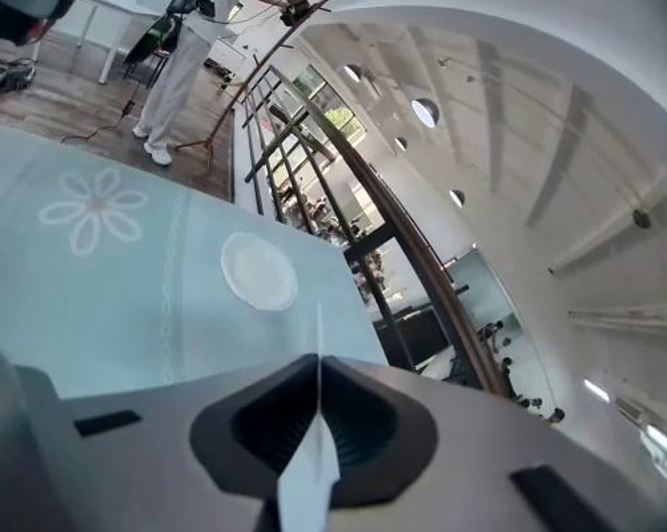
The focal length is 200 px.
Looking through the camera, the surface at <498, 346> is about 4.174 m away.
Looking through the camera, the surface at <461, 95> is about 2.986 m away.
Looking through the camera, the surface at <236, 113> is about 2.438 m away.
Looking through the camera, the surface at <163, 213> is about 0.251 m away.
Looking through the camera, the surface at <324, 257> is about 0.583 m away.
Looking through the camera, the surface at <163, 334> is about 0.184 m away.
